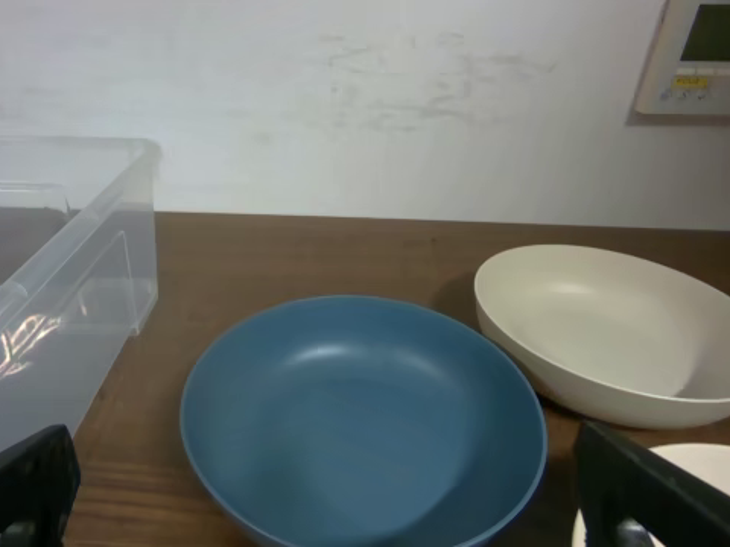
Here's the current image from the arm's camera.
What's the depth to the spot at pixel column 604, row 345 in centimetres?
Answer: 42.7 centimetres
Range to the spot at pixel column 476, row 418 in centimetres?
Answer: 32.0 centimetres
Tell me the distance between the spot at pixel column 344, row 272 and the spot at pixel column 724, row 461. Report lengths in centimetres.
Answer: 32.6 centimetres
